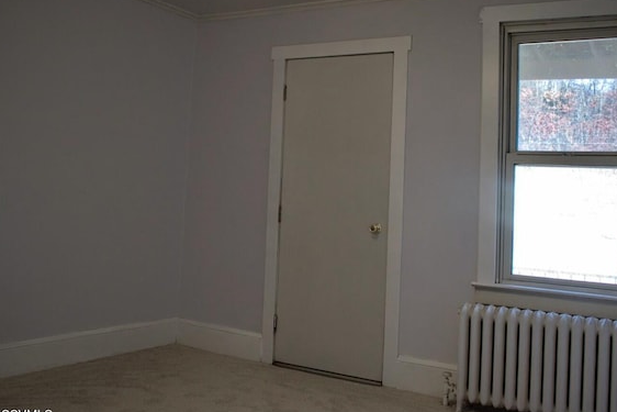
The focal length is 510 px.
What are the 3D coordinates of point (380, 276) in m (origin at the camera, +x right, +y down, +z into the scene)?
(0.45, 0.44, 3.19)

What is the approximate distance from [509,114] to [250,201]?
1.79m

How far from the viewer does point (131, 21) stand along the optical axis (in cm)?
349

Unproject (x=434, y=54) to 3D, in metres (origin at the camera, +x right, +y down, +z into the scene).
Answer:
(0.77, -0.92, 3.12)

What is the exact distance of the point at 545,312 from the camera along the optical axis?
107 inches

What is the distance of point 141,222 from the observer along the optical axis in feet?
11.9

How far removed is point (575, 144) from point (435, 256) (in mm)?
993

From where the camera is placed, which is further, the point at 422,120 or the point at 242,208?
the point at 242,208

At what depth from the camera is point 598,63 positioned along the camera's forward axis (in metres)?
2.82

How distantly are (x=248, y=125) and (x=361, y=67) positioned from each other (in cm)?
92

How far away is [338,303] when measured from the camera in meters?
3.30

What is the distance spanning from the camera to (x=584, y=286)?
2777 millimetres

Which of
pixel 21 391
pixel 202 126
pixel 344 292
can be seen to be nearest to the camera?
pixel 21 391

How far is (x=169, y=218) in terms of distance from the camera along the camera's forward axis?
3.82 m

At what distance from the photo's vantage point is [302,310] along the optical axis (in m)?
3.42

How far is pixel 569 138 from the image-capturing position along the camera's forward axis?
285cm

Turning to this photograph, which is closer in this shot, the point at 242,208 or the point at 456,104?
the point at 456,104

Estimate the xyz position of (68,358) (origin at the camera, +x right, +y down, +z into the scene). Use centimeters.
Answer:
(-149, 95, 319)

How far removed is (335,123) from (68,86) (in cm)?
168

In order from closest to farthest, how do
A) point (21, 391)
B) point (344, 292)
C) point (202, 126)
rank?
point (21, 391), point (344, 292), point (202, 126)

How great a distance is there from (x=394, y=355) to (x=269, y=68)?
2.11 meters

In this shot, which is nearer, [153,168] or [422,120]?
[422,120]

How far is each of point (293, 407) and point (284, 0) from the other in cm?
254
